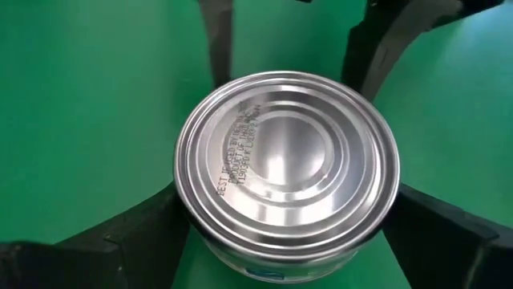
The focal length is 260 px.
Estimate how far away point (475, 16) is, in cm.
27.1
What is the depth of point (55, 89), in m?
0.150
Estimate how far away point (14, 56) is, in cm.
16.0
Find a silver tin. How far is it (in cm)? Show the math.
Position in the image: (287, 156)
Endpoints: (209, 95), (359, 245)
Apparent size = sqrt((359 - 209)^2 + (245 - 95)^2) = 212 px
True size ≈ 7.8 cm
Depth = focal length * true size / apparent size = 260 * 7.8 / 212 = 9.6 cm
